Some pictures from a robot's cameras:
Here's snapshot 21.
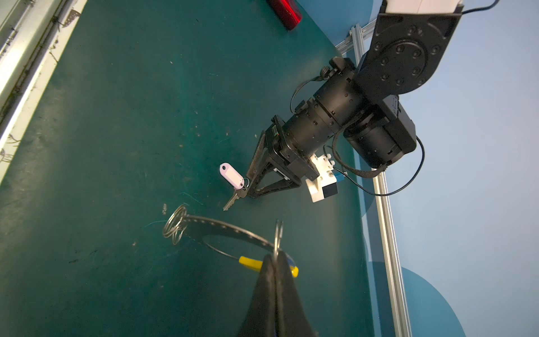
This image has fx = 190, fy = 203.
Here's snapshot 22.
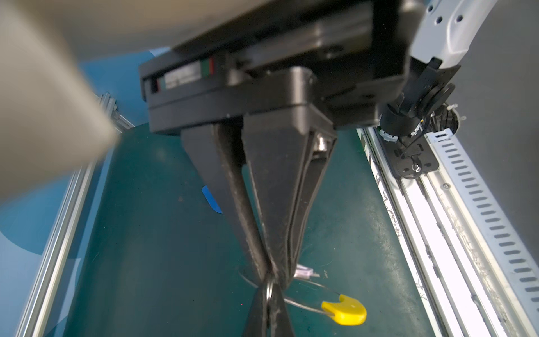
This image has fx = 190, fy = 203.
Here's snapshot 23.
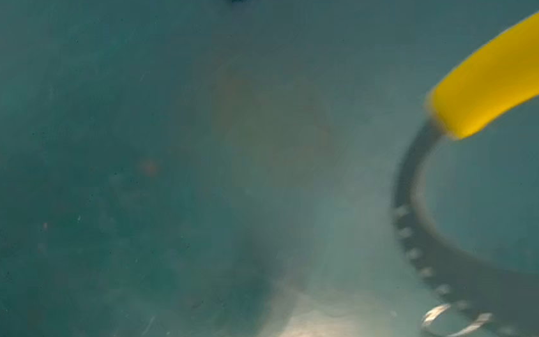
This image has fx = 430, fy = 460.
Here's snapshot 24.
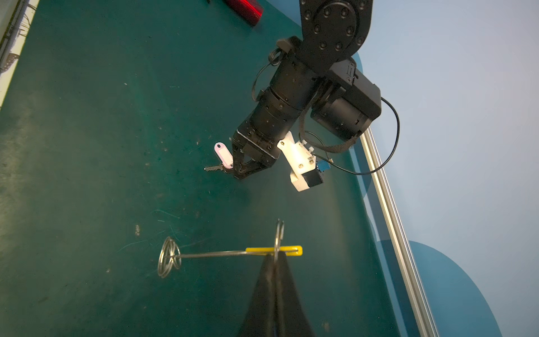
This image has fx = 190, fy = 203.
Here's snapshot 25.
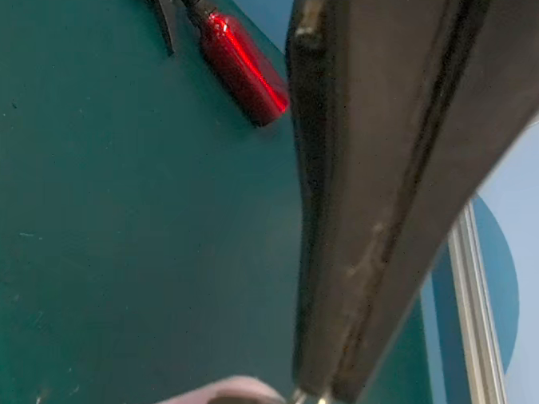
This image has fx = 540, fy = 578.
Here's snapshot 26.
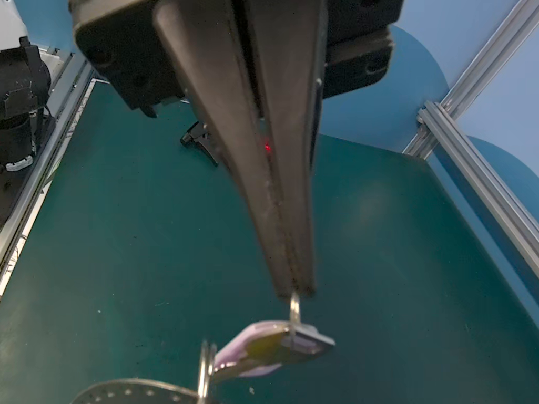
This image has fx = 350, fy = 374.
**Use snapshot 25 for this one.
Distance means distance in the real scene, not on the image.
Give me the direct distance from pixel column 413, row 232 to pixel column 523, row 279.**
Roughly 28.1 in

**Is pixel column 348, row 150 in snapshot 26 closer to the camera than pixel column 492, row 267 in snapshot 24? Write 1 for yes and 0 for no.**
0

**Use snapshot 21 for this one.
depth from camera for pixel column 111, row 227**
Roughly 7.5 in

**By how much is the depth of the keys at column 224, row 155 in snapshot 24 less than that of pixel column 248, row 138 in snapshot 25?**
10.9 in

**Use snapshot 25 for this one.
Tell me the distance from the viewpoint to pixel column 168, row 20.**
Roughly 20.6 in

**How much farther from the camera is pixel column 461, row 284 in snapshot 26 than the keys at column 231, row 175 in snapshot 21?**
13.8 in

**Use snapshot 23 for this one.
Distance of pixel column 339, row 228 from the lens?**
Roughly 9.4 in

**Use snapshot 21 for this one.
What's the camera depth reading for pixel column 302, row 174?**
Roughly 9.5 in

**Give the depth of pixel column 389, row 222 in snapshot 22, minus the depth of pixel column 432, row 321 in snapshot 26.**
-7.6 in

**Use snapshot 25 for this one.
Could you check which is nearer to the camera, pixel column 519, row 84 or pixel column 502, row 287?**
Pixel column 519, row 84

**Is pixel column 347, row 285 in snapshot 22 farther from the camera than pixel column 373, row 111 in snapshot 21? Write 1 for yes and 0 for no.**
1

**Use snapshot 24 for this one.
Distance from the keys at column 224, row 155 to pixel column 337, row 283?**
Roughly 13.6 in

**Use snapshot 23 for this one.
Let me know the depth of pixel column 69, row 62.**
Roughly 7.9 in

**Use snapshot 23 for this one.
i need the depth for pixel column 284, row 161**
Roughly 9.3 in

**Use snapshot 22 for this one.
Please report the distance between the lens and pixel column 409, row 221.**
Roughly 12.4 in

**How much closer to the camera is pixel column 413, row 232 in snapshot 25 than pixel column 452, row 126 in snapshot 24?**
15.2 in

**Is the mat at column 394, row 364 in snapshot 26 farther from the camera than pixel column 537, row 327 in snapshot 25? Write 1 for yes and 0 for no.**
0

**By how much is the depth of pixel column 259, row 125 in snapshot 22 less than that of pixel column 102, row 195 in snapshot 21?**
4.9 in

